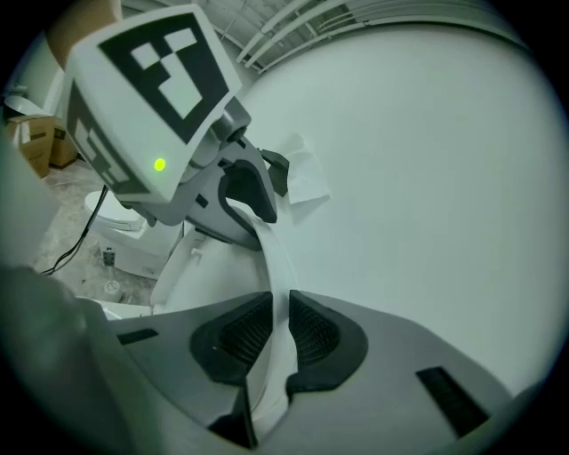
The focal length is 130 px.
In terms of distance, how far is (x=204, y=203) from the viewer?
3.25 inches

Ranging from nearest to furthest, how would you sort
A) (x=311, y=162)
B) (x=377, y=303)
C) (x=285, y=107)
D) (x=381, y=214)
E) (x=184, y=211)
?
(x=184, y=211), (x=377, y=303), (x=381, y=214), (x=311, y=162), (x=285, y=107)

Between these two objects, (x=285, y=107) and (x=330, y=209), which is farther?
(x=285, y=107)

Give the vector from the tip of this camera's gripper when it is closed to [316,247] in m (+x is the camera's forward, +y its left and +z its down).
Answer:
(0.204, -0.086, -0.004)

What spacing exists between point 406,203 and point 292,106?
675 millimetres

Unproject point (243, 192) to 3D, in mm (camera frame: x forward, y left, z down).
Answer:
(158, 48, -42)

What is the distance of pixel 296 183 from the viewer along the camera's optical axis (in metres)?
0.364

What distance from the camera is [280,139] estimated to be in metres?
0.527

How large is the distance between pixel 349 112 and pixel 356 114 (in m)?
0.029

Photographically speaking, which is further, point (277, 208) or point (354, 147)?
point (277, 208)

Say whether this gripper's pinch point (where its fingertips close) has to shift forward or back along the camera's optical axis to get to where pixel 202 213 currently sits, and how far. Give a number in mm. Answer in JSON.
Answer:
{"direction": "back", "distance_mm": 26}

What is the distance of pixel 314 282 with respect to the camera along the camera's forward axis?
0.957 feet

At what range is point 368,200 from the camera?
10.00 inches

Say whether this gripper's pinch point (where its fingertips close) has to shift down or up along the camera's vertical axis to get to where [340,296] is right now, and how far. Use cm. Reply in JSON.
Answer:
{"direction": "down", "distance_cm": 9.0}

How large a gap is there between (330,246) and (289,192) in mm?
177

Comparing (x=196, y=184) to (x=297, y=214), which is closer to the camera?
(x=196, y=184)

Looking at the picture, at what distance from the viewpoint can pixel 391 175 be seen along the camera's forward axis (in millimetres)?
228

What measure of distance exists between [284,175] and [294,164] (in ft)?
0.143

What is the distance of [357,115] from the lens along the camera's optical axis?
30.3cm

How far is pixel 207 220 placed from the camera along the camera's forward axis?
0.277 ft

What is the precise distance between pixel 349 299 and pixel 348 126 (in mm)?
448

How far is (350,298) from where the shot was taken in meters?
0.232

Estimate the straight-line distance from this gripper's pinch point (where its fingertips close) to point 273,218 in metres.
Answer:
0.090

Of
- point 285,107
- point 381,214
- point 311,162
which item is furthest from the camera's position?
point 285,107

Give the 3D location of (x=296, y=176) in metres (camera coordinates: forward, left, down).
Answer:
(0.373, -0.041, -0.144)

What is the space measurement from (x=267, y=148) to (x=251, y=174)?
21.17 inches

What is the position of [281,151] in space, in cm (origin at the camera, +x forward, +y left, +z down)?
(38.7, 0.3, -23.3)
